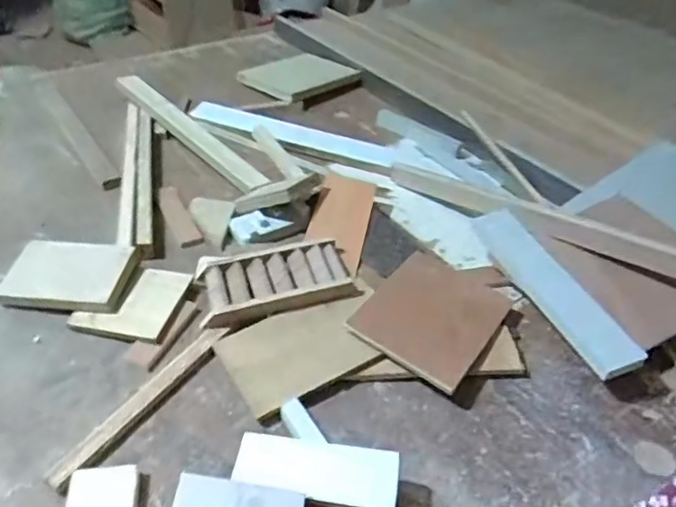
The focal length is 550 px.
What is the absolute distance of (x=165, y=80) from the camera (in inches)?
44.63

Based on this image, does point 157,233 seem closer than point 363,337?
No

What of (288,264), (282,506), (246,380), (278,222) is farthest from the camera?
(278,222)

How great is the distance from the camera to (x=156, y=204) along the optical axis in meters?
0.769

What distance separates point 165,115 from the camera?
0.954 meters

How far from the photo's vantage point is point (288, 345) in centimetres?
60.3

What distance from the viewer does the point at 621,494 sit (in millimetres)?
512

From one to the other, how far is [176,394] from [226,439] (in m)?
0.073

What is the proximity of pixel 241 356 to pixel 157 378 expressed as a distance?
87 millimetres

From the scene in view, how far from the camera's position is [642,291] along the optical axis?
754 mm

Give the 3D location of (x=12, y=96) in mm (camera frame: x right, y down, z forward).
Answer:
(-621, -300, 1022)

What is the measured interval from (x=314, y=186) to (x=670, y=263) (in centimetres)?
45.0

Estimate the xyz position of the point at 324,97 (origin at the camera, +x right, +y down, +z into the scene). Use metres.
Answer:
(-0.028, -0.313, 1.109)

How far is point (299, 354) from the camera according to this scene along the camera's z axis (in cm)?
60.1

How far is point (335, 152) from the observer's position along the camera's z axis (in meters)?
0.922

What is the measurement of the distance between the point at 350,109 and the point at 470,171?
0.943ft

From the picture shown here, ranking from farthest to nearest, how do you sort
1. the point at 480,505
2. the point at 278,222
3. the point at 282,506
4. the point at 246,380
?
1. the point at 278,222
2. the point at 246,380
3. the point at 480,505
4. the point at 282,506

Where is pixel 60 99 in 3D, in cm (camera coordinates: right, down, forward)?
(-53.4, -29.6, 103.5)

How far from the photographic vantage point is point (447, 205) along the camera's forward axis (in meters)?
0.844

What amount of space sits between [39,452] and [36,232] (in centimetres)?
35.7

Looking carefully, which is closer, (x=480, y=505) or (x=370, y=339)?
(x=480, y=505)

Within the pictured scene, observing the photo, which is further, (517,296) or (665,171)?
(665,171)

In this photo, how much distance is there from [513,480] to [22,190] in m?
0.765
